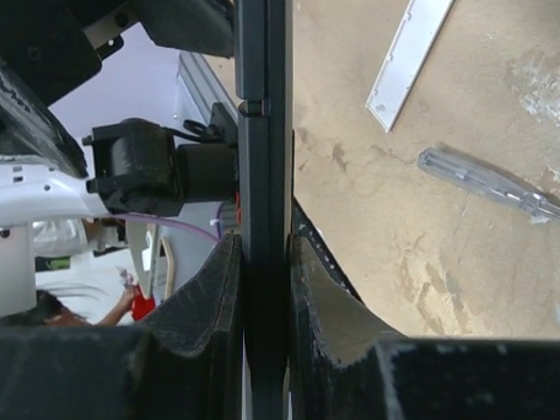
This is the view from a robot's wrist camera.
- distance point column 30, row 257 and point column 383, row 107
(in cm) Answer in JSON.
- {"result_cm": 111.1}
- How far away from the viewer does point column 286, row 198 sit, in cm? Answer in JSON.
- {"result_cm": 11.4}
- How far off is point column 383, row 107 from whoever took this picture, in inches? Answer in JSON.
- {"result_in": 11.6}
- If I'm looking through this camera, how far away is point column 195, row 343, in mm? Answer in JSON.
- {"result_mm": 71}
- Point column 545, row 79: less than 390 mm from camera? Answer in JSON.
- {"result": true}
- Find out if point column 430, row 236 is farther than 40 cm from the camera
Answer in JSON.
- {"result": false}
